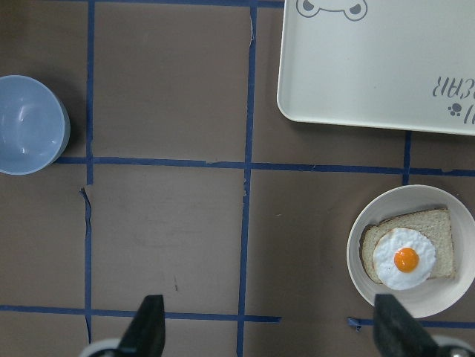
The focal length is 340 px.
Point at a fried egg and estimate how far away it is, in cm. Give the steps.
Position in the image: (404, 253)
Edge pixels: (373, 258), (435, 258)
Span in the image = 435 - 373 = 62 px
Real span ≈ 8.9 cm
Depth = focal length * real span / span in the image = 340 * 8.9 / 62 = 48.8 cm
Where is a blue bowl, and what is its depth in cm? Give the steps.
Position in the image: (35, 128)
Edge pixels: (35, 79), (35, 171)
Span in the image = 171 - 79 = 92 px
Real span ≈ 12.6 cm
Depth = focal length * real span / span in the image = 340 * 12.6 / 92 = 46.6 cm
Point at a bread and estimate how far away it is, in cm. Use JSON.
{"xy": [431, 222], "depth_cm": 50.7}
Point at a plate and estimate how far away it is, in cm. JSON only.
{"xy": [427, 299], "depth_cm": 52.1}
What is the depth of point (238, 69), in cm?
51.2
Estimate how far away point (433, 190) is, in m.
0.499
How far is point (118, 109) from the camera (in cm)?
51.6
